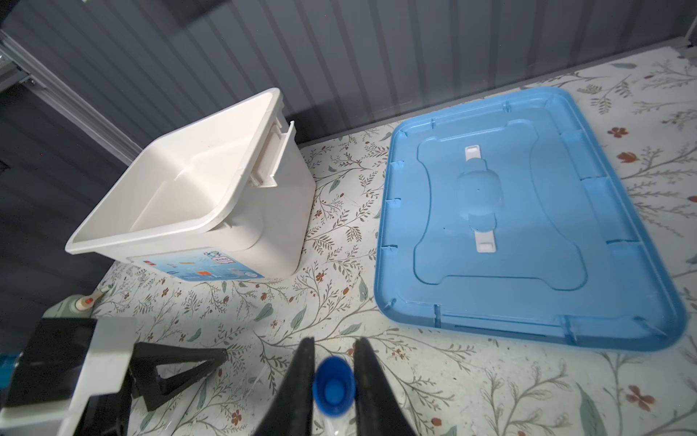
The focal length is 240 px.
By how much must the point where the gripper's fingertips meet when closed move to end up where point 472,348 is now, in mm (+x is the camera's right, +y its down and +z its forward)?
(133, 73, 140)

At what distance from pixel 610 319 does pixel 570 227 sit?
0.085 metres

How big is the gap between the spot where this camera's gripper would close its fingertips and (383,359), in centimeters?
20.0

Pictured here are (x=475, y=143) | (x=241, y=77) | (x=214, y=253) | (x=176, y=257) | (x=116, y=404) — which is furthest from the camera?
(x=241, y=77)

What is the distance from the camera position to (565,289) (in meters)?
0.227

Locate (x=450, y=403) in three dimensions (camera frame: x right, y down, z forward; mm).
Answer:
(104, 161, 219)

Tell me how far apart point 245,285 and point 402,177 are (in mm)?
302

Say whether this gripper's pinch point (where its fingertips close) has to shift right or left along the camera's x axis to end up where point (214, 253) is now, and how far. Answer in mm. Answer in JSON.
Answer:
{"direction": "left", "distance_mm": 154}

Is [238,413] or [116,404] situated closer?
[116,404]

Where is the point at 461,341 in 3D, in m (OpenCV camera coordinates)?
(0.125, 0.120, 0.242)

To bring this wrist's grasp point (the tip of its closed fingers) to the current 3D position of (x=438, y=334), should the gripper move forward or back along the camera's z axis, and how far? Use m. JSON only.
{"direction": "forward", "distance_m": 0.158}

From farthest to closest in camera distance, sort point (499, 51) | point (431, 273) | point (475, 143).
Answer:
point (499, 51)
point (475, 143)
point (431, 273)

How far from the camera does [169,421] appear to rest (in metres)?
0.323

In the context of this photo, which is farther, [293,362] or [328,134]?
[328,134]

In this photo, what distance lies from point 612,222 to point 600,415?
0.163 m

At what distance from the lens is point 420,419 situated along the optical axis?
22.2 cm

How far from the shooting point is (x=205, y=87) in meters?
0.549

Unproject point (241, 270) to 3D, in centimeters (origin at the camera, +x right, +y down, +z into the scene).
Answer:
(-13.6, 8.0, 35.6)

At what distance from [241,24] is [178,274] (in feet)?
1.400

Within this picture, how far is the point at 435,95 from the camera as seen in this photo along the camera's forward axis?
1.564ft

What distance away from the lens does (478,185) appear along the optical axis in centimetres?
32.1

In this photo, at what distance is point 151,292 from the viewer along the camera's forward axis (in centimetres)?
49.9

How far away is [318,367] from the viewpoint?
3.09 inches

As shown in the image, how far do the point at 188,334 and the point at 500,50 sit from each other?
67.2cm

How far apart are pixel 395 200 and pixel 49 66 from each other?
2.786 ft

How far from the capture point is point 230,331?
0.364m

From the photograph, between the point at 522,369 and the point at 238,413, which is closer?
the point at 522,369
